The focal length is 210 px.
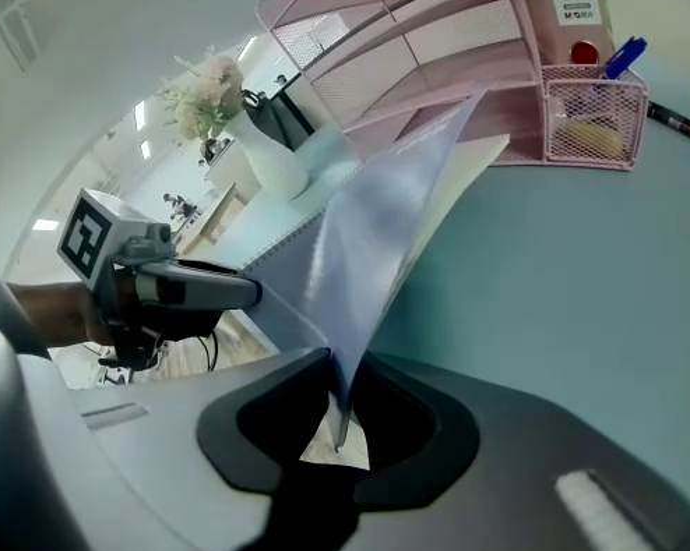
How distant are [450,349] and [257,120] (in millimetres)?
1074

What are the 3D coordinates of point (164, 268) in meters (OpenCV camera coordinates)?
(-0.146, -0.002, 0.139)

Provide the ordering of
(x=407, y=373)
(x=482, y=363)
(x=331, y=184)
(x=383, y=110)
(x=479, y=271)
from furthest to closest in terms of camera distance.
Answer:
(x=331, y=184)
(x=383, y=110)
(x=479, y=271)
(x=482, y=363)
(x=407, y=373)

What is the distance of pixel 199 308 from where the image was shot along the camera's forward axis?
149mm

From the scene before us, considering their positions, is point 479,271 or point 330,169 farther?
point 330,169

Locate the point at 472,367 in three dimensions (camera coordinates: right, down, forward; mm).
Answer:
(80, 60, 118)

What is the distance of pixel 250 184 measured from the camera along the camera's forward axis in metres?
1.585

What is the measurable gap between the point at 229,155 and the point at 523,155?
1853 millimetres

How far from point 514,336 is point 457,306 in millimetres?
44

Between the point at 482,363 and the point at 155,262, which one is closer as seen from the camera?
the point at 482,363

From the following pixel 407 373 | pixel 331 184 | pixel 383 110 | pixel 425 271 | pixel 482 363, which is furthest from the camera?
pixel 331 184

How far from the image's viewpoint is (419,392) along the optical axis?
0.065 meters

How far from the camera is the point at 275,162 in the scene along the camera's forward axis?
368 millimetres

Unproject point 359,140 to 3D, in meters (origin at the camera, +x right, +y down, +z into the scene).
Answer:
(0.021, -0.189, 0.257)

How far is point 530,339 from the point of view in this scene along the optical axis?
0.340ft

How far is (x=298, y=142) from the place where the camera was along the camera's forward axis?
886mm

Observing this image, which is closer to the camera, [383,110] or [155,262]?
[155,262]

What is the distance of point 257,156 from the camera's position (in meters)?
0.354

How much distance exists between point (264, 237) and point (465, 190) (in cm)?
36.2

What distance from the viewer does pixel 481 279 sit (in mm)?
141

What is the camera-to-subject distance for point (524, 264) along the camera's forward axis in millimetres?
125

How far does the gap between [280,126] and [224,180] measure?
144.9 centimetres

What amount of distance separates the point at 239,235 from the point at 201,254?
92.1 cm
